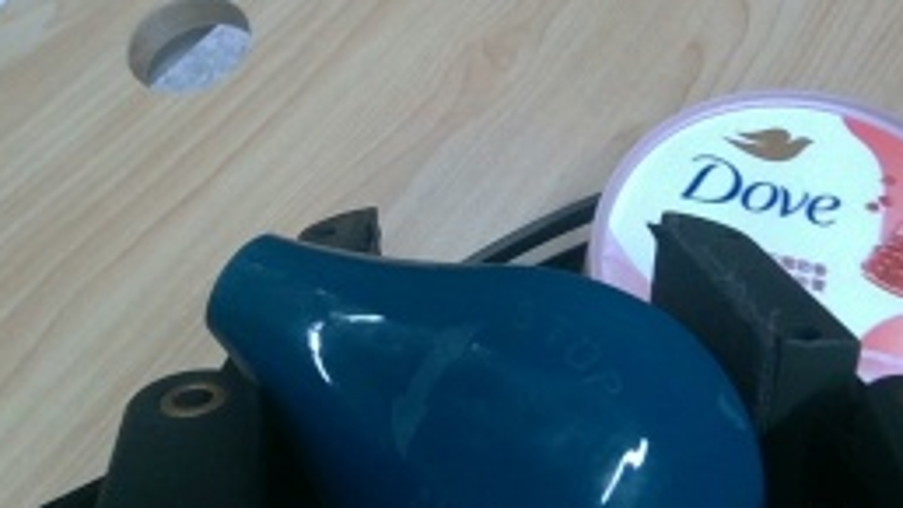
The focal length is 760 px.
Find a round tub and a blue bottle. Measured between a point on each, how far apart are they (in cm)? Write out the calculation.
Round tub: pixel (827, 239), depth: about 16.8 cm
Blue bottle: pixel (495, 467), depth: about 7.0 cm
Offset across the image: about 8.3 cm
Depth offset = 16.8 - 7.0 = 9.8 cm
Straight-line distance = sqrt(offset across the image^2 + depth offset^2) = sqrt(8.3^2 + 9.8^2) = 12.8 cm
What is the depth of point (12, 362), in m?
0.247
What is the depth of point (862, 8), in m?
0.288
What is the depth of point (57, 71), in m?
0.302
